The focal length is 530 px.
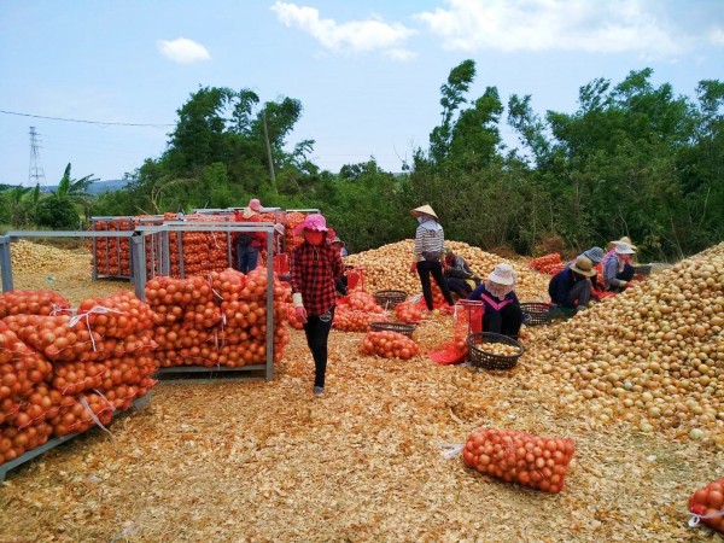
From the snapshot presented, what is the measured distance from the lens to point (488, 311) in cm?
622

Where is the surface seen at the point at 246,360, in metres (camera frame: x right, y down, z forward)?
(-1.10, 0.85, 5.08)

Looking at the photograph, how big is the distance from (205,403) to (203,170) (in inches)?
1118

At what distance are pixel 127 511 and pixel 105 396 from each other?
998 mm

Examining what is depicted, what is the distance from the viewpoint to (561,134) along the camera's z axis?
21.5 m

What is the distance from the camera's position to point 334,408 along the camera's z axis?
4.68 m

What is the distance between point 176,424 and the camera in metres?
4.27

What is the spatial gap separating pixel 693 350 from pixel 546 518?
3084 mm

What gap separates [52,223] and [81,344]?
21.6 m

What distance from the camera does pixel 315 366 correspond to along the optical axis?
5.37m

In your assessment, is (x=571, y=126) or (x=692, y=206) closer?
(x=692, y=206)

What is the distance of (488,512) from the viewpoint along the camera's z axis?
3303 millimetres

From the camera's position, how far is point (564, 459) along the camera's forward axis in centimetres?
348

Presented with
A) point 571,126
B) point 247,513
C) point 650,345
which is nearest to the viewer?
point 247,513

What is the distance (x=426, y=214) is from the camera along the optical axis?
8195mm

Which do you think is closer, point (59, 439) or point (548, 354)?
point (59, 439)

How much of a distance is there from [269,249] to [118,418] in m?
1.89

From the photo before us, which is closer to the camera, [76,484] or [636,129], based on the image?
[76,484]

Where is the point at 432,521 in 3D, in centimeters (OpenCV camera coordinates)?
(42, 150, 319)

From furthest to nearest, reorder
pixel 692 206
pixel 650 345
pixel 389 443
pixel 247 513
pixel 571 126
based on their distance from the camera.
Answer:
pixel 571 126, pixel 692 206, pixel 650 345, pixel 389 443, pixel 247 513

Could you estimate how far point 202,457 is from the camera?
3824 mm

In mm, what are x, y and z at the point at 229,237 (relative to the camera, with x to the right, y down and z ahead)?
(-2388, -621, 9617)

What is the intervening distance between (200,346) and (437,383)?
232cm
